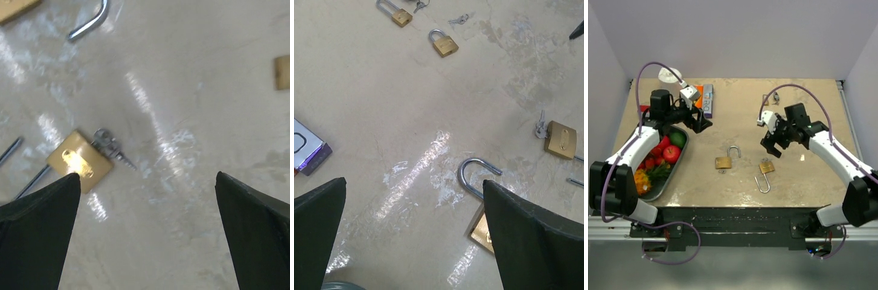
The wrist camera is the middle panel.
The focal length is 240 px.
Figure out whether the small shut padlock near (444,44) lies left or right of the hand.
right

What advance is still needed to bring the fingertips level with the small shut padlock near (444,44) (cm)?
33.5cm

